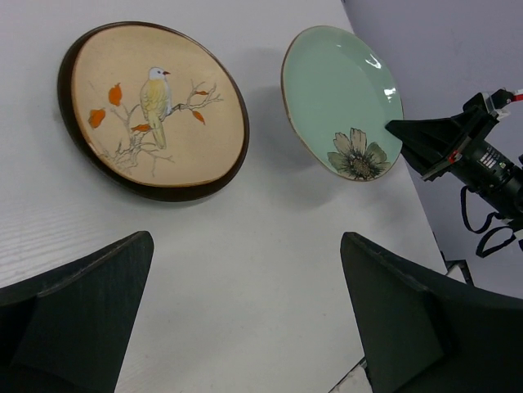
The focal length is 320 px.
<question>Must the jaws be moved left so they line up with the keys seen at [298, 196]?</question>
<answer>No keys in view, so I can't say.</answer>
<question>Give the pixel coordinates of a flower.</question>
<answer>[359, 157]</answer>
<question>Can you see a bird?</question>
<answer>yes</answer>
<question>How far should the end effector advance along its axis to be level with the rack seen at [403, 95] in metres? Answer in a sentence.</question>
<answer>This photo doesn't show any rack.</answer>
